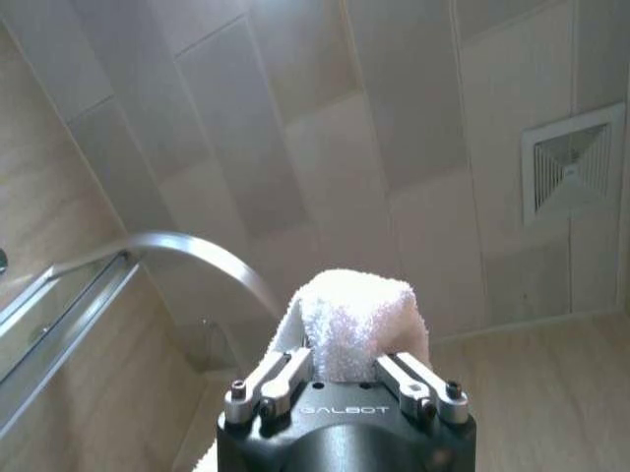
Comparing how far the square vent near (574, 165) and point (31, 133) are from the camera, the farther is point (31, 133).
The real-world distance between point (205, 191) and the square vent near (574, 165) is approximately 1.34 metres.
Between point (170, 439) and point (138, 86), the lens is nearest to point (138, 86).
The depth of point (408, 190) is 1.17 metres.
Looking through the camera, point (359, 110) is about 1.10 metres away.
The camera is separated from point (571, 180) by 1.03 metres.
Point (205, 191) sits 1.36 metres from the camera.
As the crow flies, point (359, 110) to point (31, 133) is 1.30 metres.
